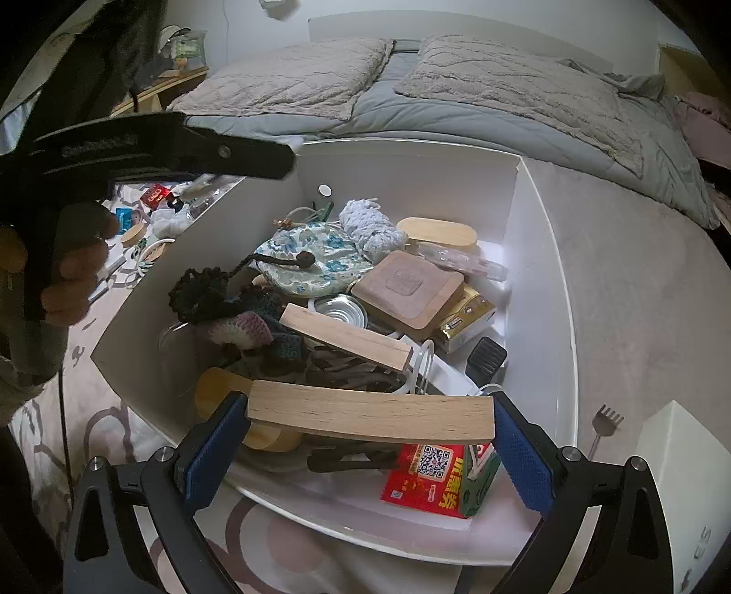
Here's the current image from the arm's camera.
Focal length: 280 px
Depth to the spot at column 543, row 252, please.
The z-distance from the camera to the spot at column 543, row 252 is 5.9 inches.

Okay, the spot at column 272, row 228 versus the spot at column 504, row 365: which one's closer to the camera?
Between the spot at column 272, row 228 and the spot at column 504, row 365, the one that comes first in depth is the spot at column 504, row 365.

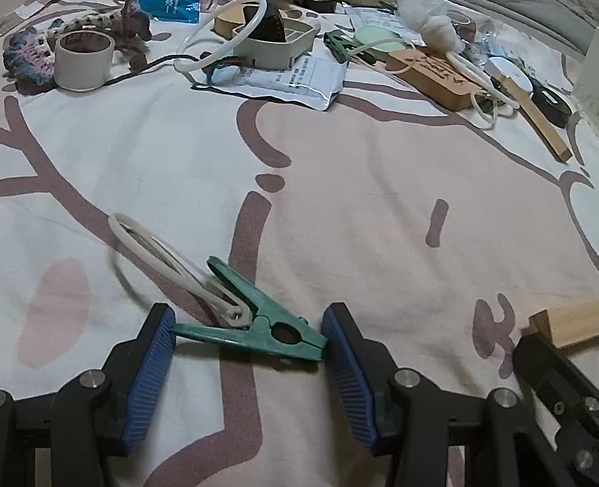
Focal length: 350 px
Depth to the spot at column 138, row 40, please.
The z-distance from the camera to the spot at column 138, row 40 is 8.4 inches.

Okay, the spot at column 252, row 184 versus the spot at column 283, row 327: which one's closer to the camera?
Between the spot at column 252, row 184 and the spot at column 283, row 327, the one that comes first in depth is the spot at column 283, row 327.

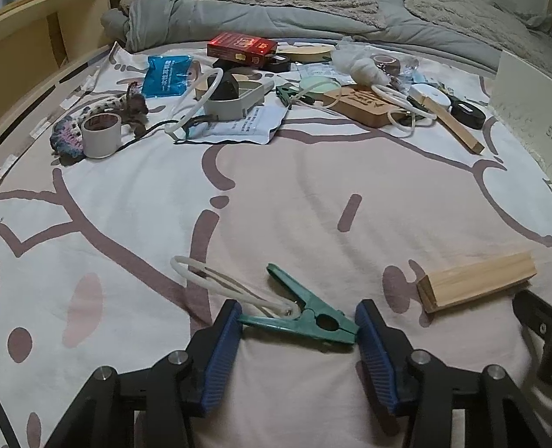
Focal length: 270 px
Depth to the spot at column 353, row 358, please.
The z-distance from the camera to the spot at column 353, row 358 is 3.9 inches.

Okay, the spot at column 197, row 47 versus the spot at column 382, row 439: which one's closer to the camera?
Between the spot at column 197, row 47 and the spot at column 382, row 439, the one that comes first in depth is the spot at column 382, row 439.

